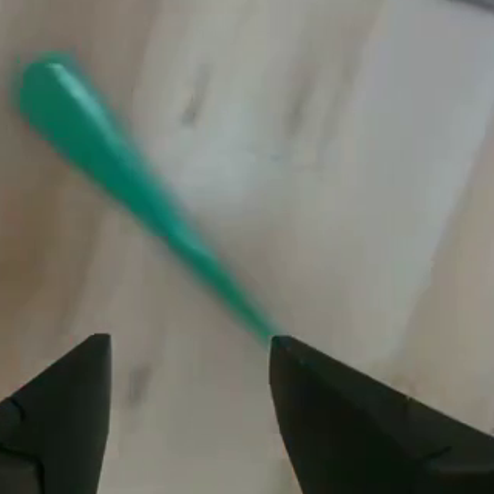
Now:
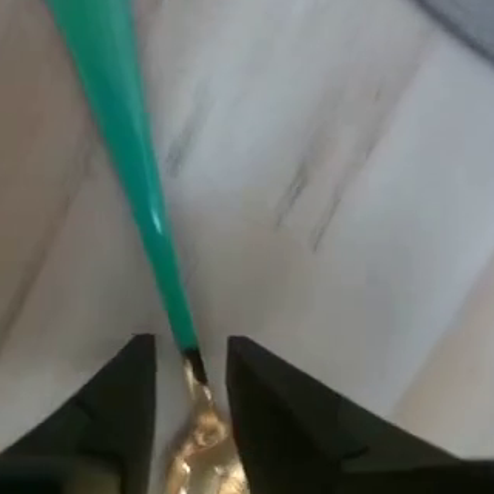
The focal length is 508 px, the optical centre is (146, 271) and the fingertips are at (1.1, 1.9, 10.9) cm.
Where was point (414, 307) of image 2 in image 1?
[411, 218]
